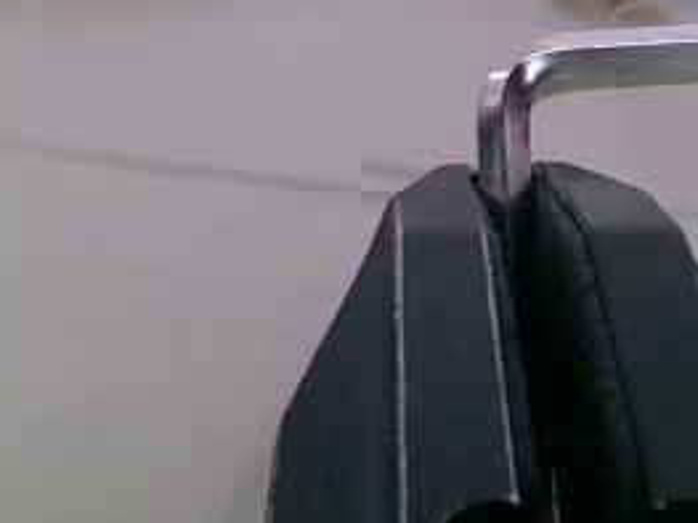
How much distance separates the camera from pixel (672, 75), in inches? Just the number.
3.9
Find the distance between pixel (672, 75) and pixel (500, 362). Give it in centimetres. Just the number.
4.5
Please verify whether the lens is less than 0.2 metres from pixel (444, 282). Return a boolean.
True
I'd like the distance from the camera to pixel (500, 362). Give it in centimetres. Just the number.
6.7
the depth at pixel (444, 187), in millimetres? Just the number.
88
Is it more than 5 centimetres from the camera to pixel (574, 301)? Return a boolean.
True
